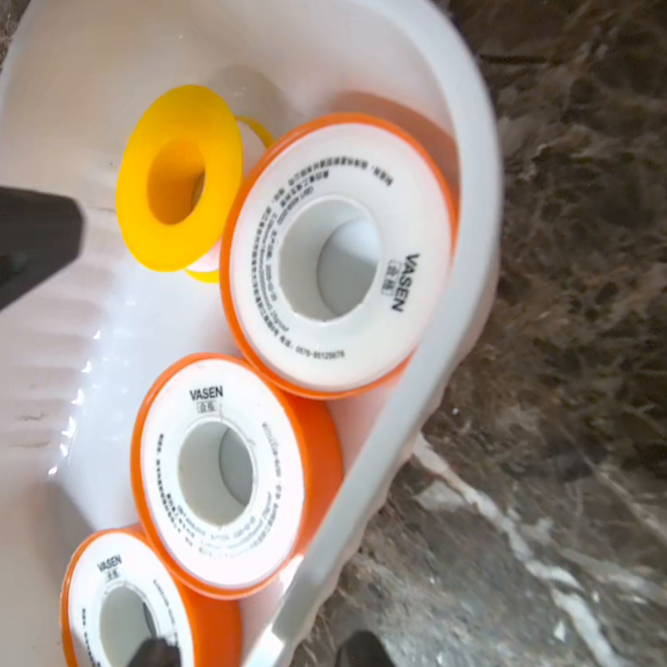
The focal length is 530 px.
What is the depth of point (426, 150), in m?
0.127
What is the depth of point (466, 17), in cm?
14.9
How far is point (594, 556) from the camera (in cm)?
13.1
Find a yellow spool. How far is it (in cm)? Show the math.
Position in the image: (184, 153)
Opposite edges: (137, 260), (221, 99)
Size in pixels = √((221 - 137)² + (260 - 99)²) = 182 px
Real size ≈ 5.7 cm
Distance = focal length × real size / size in pixels = 530 × 5.7 / 182 = 16.6 cm
